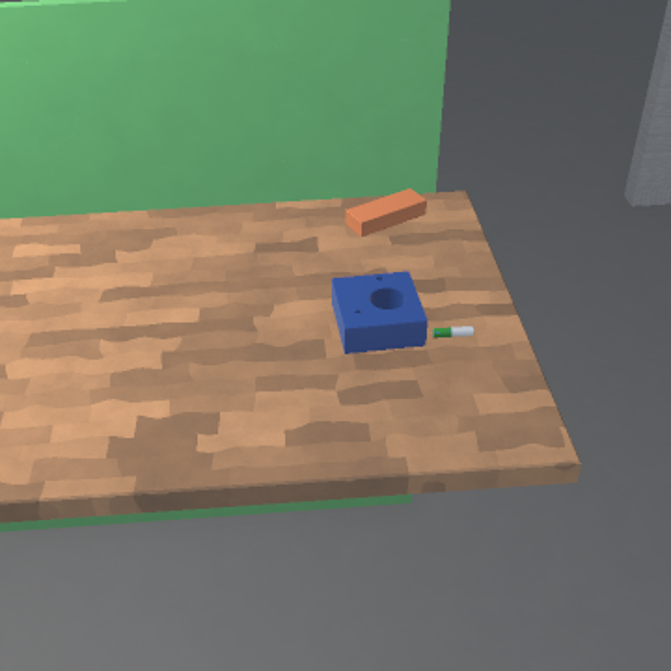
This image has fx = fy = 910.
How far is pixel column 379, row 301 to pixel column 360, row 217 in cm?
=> 17.3 cm
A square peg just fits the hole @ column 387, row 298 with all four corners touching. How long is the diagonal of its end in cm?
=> 3.9 cm
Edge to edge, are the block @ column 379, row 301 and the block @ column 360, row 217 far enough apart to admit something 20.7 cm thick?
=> No
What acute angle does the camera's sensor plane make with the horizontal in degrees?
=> 51°
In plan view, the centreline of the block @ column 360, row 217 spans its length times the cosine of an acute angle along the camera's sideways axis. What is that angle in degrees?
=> 32°
